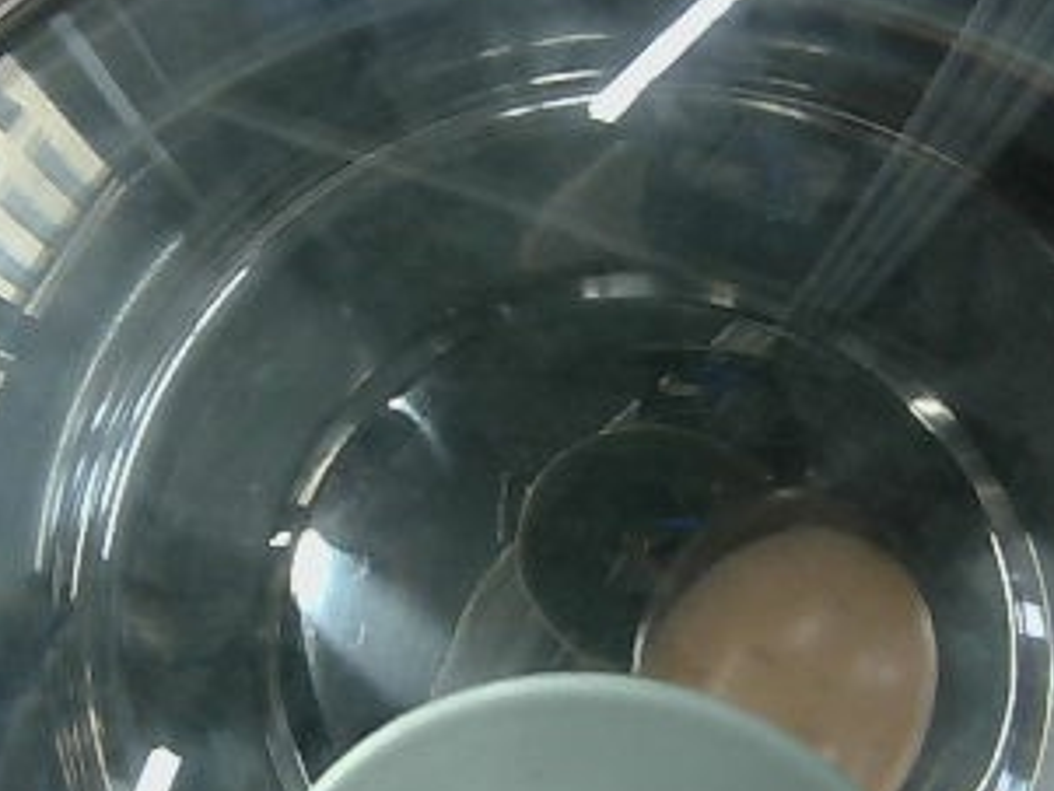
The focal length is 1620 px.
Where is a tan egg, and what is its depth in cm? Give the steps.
Pixel: (807, 631)
Endpoints: (697, 574), (933, 705)
Apparent size = sqrt((933 - 697)**2 + (705 - 574)**2) = 270 px
Physical size ~ 4.4 cm
Distance = focal length * physical size / apparent size = 1620 * 4.4 / 270 = 26.4 cm
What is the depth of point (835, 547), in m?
0.269
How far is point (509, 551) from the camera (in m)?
0.283
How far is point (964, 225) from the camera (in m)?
0.234
